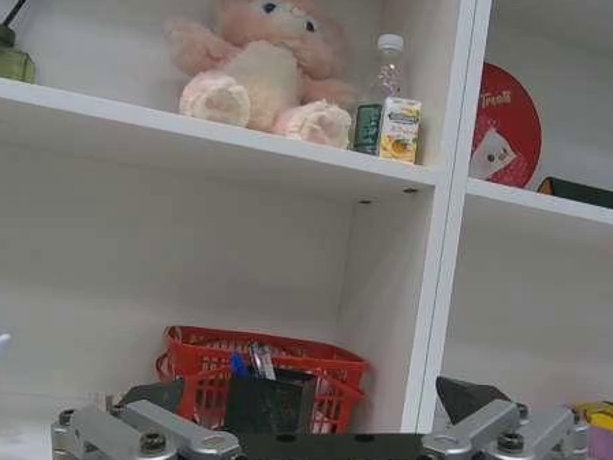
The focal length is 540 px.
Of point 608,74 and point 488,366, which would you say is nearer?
point 488,366

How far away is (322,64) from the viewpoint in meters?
0.733

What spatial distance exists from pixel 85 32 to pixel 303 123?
0.356 m

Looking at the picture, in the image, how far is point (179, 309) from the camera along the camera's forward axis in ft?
2.424

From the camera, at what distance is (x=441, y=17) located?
65.0 centimetres

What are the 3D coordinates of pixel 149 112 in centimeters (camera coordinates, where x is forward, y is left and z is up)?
(50.9, 14.9, 11.1)

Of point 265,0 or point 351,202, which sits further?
point 351,202

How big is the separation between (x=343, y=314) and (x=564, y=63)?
0.579 metres

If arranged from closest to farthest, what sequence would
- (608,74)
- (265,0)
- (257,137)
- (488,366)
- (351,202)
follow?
(257,137), (265,0), (351,202), (488,366), (608,74)

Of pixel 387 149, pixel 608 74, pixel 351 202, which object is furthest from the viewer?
pixel 608 74

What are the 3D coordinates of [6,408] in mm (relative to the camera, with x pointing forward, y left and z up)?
(608, 358, -213)

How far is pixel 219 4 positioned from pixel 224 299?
404 mm

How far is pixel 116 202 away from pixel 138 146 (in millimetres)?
148

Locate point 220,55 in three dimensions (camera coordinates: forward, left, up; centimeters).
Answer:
(67.9, 10.8, 21.9)

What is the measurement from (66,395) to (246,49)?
51.3 cm

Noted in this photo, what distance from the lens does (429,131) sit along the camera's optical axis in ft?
2.067

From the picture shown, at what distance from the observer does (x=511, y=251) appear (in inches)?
35.06

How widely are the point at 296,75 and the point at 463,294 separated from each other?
1.423 ft

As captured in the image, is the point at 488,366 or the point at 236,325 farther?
the point at 488,366

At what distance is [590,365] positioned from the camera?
931mm

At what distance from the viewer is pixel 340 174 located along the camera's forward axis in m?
0.600

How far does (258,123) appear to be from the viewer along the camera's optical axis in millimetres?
641

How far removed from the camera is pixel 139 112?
0.506 m
